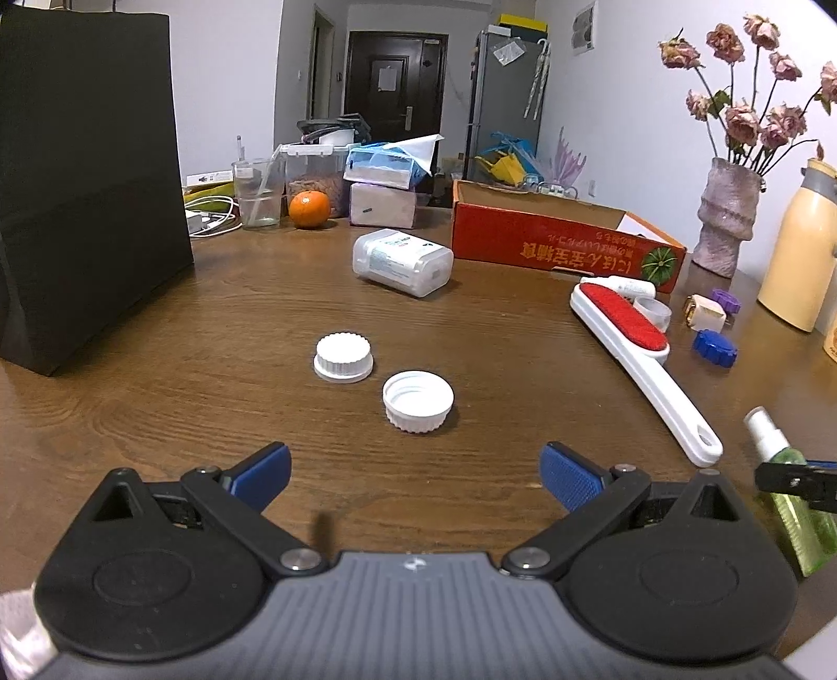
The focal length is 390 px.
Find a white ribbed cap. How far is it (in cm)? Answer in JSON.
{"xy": [344, 355], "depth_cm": 25.2}
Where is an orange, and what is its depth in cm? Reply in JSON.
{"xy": [309, 208], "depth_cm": 53.0}
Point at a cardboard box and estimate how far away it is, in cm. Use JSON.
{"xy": [498, 225], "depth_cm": 44.4}
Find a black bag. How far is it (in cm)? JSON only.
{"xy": [94, 232], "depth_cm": 25.0}
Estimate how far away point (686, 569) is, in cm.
4.7
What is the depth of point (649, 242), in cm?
42.9
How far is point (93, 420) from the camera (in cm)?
19.2
